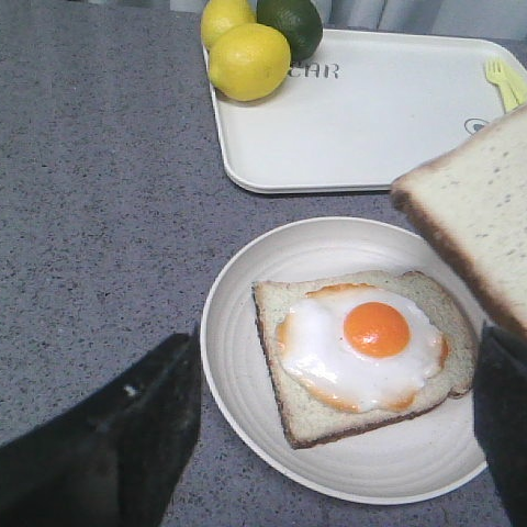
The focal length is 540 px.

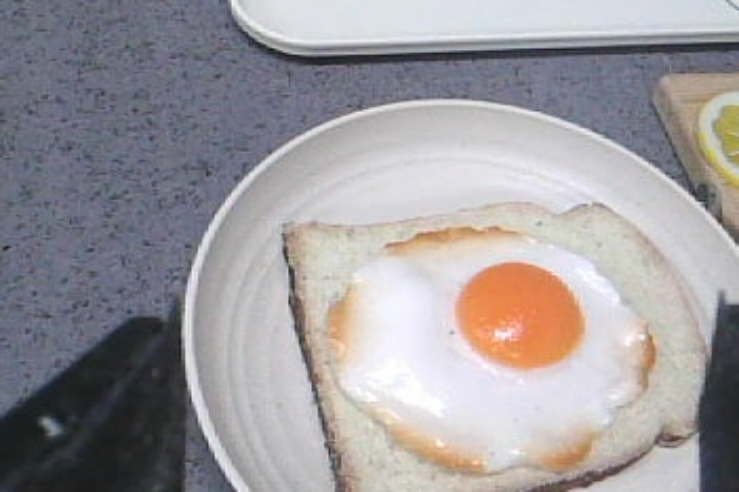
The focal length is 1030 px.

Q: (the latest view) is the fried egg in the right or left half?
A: right
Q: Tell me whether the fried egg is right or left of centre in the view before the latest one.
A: right
